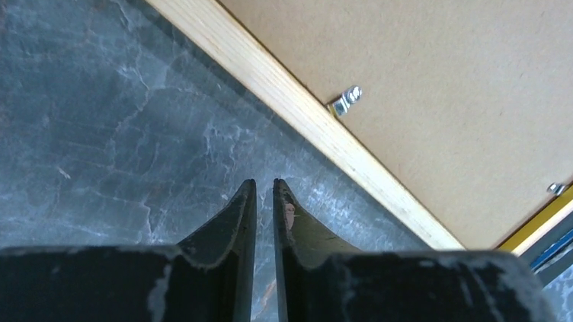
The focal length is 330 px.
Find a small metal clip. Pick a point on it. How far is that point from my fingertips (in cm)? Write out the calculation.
Where the fingertips would meet: at (263, 186), depth ≈ 14.9 cm
Small metal clip: at (340, 105), depth ≈ 15.2 cm
Ahead = object depth − fingertip depth = 15.2 − 14.9 = 0.3 cm
Right of the fingertips ≈ 3.5 cm
Down from the fingertips ≈ -3.7 cm
Straight-line distance = √(ahead² + right² + down²) = √(0.3² + 3.5² + (-3.7)²) = 5.1 cm
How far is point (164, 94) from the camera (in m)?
0.13
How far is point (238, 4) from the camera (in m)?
0.12
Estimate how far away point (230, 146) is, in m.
0.15
